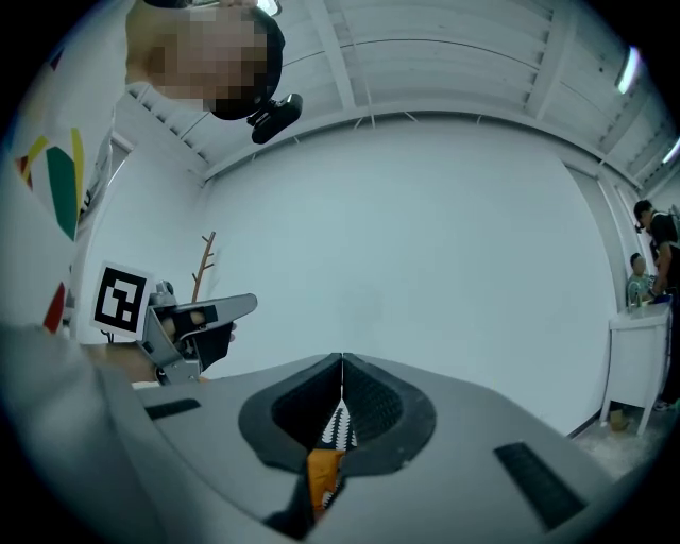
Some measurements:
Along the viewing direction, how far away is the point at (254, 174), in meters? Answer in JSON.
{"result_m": 1.313}
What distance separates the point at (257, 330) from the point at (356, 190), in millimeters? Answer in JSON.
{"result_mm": 1035}
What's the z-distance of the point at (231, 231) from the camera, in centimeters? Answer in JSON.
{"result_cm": 116.5}
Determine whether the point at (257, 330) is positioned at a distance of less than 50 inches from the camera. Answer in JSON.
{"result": true}
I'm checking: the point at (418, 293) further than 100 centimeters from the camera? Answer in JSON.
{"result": false}
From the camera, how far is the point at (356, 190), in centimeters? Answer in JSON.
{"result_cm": 93.3}
